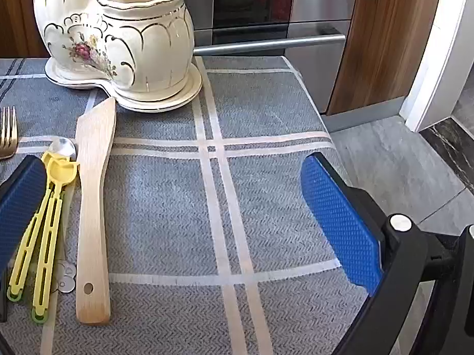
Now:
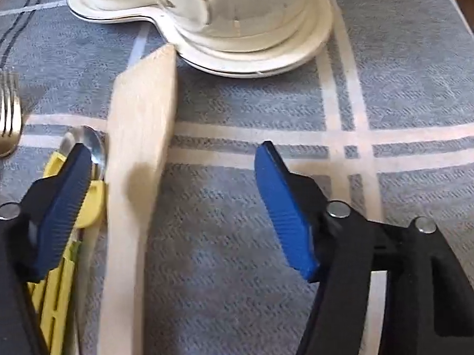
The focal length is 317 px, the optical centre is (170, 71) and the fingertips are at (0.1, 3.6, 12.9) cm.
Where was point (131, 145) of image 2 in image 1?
[91, 147]
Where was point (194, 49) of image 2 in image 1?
[124, 99]
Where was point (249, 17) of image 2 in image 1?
[153, 82]
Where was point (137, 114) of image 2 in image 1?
[95, 130]
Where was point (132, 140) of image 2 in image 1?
[92, 145]
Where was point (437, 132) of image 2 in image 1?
[267, 138]
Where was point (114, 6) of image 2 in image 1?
[77, 78]
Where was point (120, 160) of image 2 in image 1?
[85, 154]
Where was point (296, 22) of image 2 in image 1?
[179, 86]
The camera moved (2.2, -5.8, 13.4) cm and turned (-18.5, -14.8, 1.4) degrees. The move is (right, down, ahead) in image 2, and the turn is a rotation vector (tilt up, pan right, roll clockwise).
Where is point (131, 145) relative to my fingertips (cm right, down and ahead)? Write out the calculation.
Same point in image 1: (91, 147)
Lens distortion: small
Corrected for the turn = (91, 147) rotated by (18.5, 14.8, -1.4) degrees = (177, 43)
Disparity in y = 43 - 145 = -102 px
Pixels from centre = 43 - 71 = -28 px
Depth = (focal length · move down - pixels from centre · move ahead) / disparity = (317 · (-5.8) - (-28) · 13.4) / (-102) = (-1838.6 - (-375.2)) / (-102) = -1463.4 / (-102) = 14.3 cm
Right of the camera = (x - centre x) · depth / focal length = (131 - 170) · 14.3 / 317 = -1.8 cm
Down from the camera = (y - centre y) · depth / focal length = (145 - 71) · 14.3 / 317 = 3.3 cm
From the fingertips = (right, down, depth) - fingertips = (-1.8, 3.3, 14.3) - (0.1, 3.6, 12.9) = (-1.9, -0.3, 1.4) cm
Between the fingers? maybe
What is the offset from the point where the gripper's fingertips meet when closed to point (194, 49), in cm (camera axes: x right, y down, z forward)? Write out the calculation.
Same point in image 1: (124, 99)
Lens distortion: small
Corrected for the turn = (124, 99) rotated by (18.5, 14.8, -1.4) degrees = (206, -5)
Disparity in y = -5 - 49 = -54 px
Pixels from centre = -5 - 71 = -76 px
Depth = (focal length · move down - pixels from centre · move ahead) / disparity = (317 · (-5.8) - (-76) · 13.4) / (-54) = (-1838.6 - (-1018.4)) / (-54) = -820.2 / (-54) = 15.2 cm
Right of the camera = (x - centre x) · depth / focal length = (194 - 170) · 15.2 / 317 = 1.2 cm
Down from the camera = (y - centre y) · depth / focal length = (49 - 71) · 15.2 / 317 = -1.1 cm
From the fingertips = (right, down, depth) - fingertips = (1.2, -1.1, 15.2) - (0.1, 3.6, 12.9) = (1.1, -4.7, 2.3) cm
Between the fingers? no
